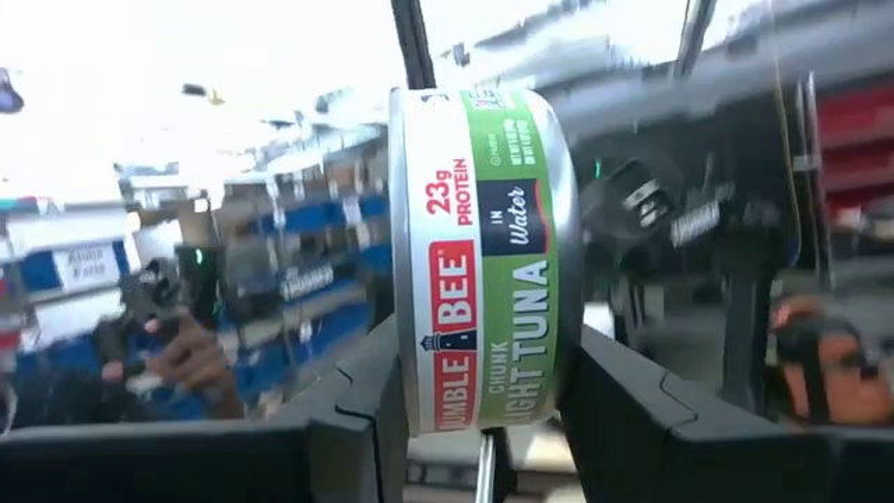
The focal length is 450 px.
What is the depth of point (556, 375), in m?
0.088
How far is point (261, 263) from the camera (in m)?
3.521
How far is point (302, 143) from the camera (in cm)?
390.8
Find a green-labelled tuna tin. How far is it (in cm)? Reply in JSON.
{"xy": [482, 259], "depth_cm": 8.0}
